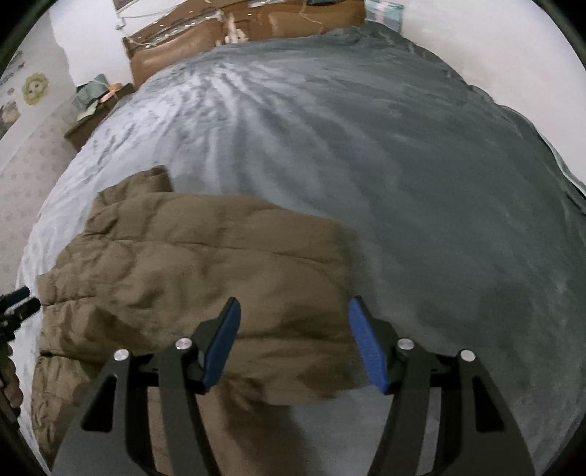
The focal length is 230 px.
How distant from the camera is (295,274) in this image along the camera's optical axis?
192 millimetres

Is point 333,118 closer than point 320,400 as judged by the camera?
No

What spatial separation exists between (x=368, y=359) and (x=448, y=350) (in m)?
0.158

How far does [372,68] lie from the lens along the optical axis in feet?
1.791

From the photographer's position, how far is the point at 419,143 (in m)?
0.318

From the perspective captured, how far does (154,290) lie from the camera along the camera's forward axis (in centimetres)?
19.7

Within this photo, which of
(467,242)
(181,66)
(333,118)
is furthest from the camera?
(181,66)

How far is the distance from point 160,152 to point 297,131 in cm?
33.1

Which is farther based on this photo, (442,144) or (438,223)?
(442,144)

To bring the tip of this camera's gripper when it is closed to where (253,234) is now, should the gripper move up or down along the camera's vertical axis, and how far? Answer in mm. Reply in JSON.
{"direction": "up", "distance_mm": 43}

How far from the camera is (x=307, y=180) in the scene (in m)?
0.311

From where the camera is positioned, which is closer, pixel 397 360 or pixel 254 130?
pixel 397 360

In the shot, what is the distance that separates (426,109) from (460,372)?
52.6 cm

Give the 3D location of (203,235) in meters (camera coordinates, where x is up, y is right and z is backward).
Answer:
(0.006, -0.093, -0.221)

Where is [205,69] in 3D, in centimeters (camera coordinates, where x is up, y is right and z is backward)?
(84.9, -43.6, -81.4)

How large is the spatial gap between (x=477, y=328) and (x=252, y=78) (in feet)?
2.805

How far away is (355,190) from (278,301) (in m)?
0.185

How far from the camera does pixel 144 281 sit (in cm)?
19.9

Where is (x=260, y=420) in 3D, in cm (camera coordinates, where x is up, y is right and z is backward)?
(-16.1, -2.9, -15.3)

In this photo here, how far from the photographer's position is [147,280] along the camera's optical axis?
0.654ft

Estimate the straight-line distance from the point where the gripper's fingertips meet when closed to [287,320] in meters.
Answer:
0.051

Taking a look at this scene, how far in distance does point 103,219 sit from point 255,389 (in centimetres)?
31.5

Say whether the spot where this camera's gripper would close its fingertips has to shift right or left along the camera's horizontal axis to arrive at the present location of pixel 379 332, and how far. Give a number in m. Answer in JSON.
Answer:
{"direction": "right", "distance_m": 0.035}

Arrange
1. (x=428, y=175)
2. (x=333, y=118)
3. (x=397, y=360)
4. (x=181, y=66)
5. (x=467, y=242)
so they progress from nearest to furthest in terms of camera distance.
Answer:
(x=397, y=360)
(x=467, y=242)
(x=428, y=175)
(x=333, y=118)
(x=181, y=66)

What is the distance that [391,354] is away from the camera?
0.073 meters

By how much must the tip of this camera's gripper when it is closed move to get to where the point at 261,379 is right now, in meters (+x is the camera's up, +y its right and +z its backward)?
(-0.076, -0.027, -0.029)

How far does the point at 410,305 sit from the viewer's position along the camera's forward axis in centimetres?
19.9
